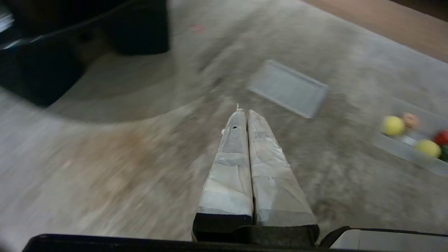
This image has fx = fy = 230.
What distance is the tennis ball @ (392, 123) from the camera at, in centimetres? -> 74.4
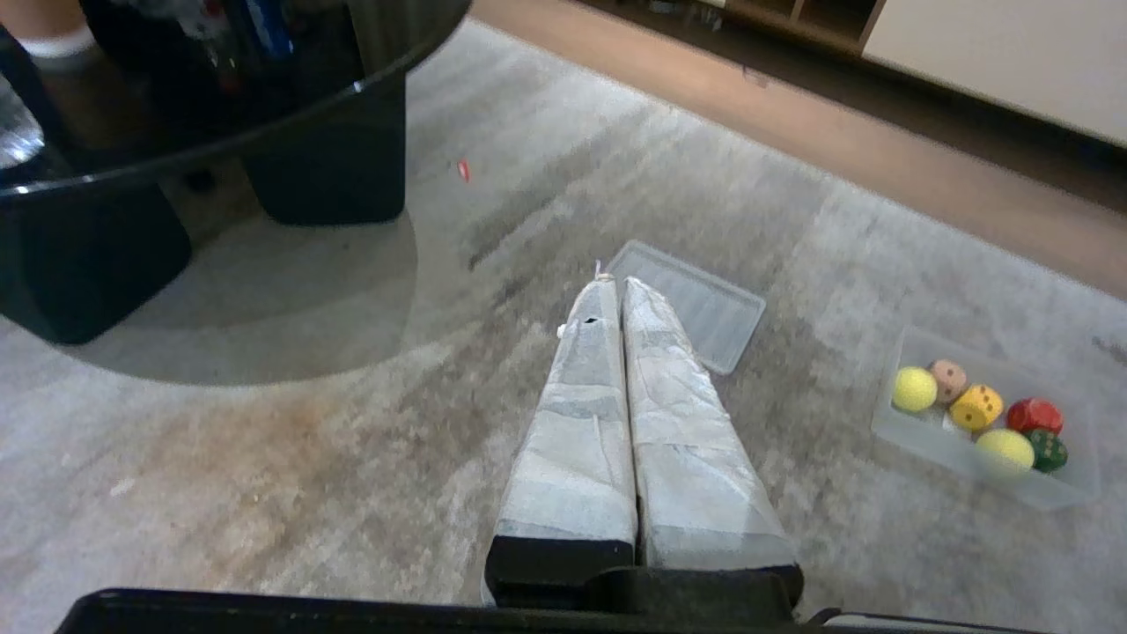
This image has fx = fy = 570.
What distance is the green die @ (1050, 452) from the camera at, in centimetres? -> 76.7
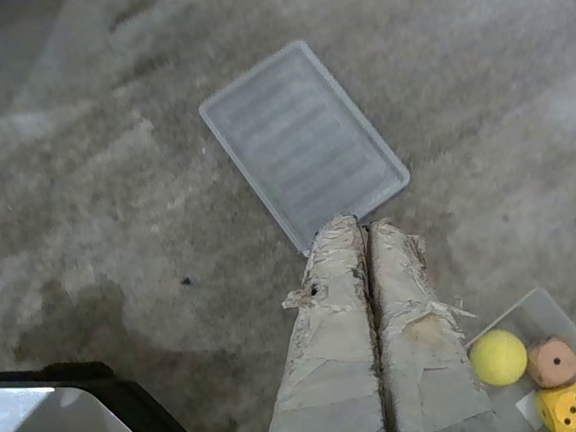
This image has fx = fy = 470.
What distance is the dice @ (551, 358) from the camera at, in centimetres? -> 53.5
